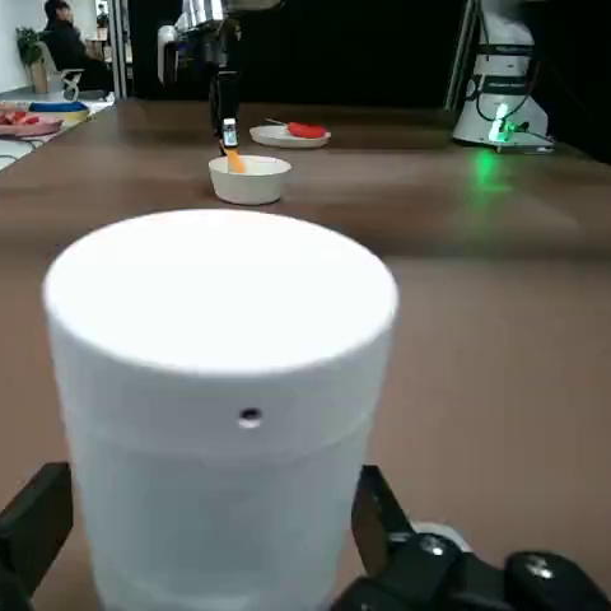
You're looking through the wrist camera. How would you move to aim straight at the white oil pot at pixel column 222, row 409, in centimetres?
Right 0.7 cm / up 4.6 cm
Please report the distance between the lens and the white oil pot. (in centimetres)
Around 7.4 cm
